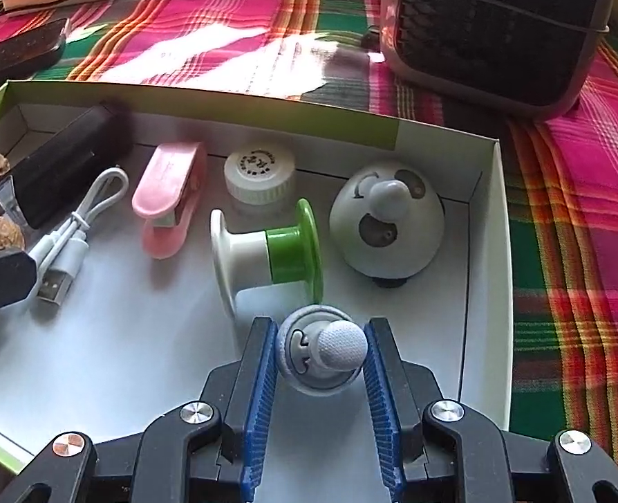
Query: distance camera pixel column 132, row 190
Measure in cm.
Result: 16.7 centimetres
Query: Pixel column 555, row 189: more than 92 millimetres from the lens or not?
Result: yes
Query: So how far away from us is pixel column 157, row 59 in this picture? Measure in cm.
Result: 23.3 centimetres
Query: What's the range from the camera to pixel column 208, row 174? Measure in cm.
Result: 17.0 centimetres
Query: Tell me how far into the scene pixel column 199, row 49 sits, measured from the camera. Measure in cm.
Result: 23.8 centimetres
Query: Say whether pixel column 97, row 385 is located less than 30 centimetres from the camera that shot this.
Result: yes
